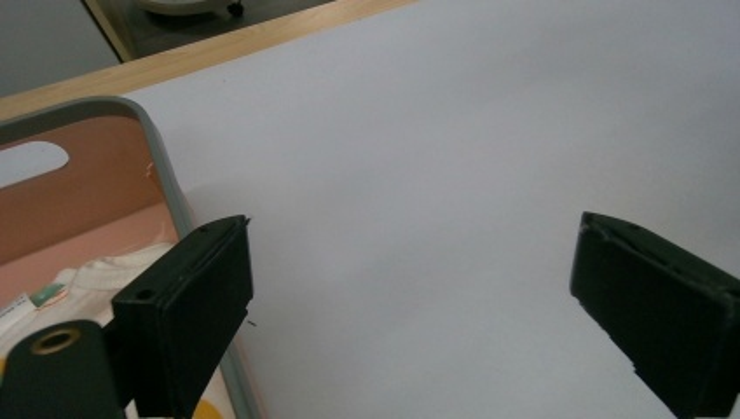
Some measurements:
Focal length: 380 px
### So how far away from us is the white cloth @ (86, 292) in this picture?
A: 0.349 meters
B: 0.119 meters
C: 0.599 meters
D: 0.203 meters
D

